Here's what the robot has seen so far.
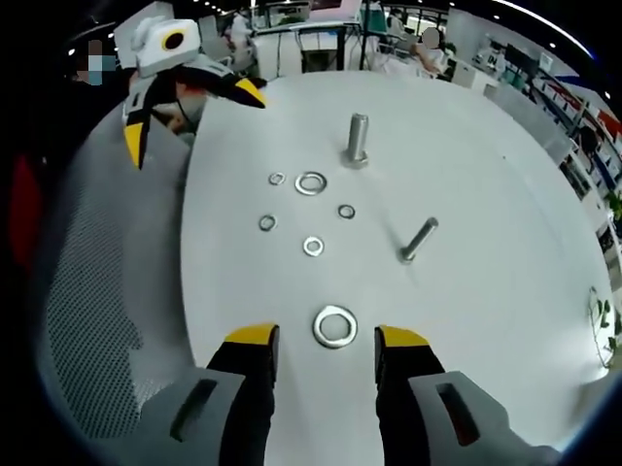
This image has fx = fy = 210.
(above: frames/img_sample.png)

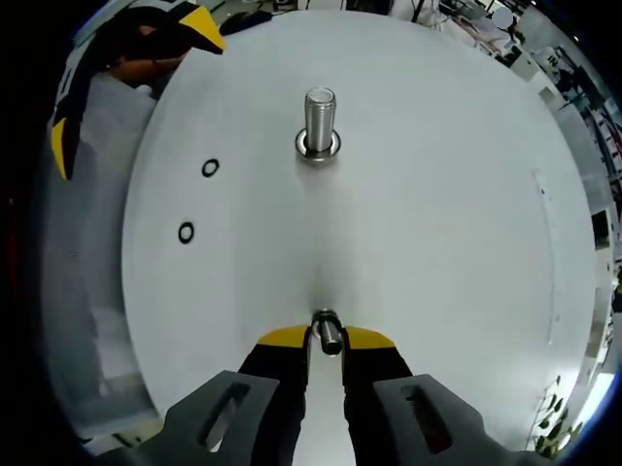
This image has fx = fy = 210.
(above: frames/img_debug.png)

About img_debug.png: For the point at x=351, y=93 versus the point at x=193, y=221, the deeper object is the point at x=351, y=93.
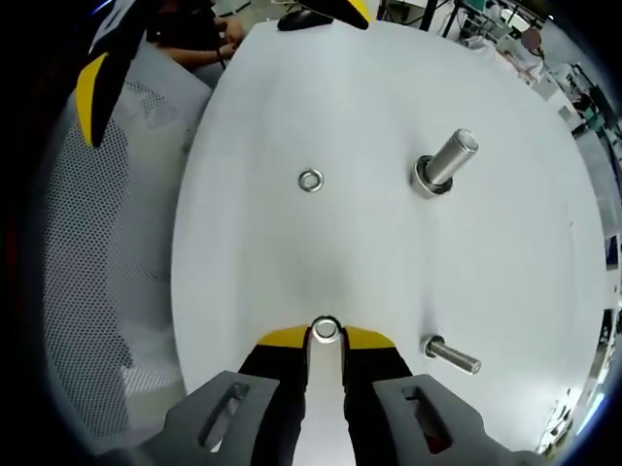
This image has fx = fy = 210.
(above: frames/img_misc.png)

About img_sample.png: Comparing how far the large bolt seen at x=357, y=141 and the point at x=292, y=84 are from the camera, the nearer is the large bolt seen at x=357, y=141.
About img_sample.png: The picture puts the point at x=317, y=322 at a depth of 15.4 cm.
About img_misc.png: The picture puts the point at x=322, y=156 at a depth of 16.2 cm.
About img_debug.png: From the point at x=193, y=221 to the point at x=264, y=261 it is 7.4 cm.
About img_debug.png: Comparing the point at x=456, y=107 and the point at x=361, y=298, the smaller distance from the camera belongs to the point at x=361, y=298.
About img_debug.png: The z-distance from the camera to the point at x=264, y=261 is 15.0 cm.
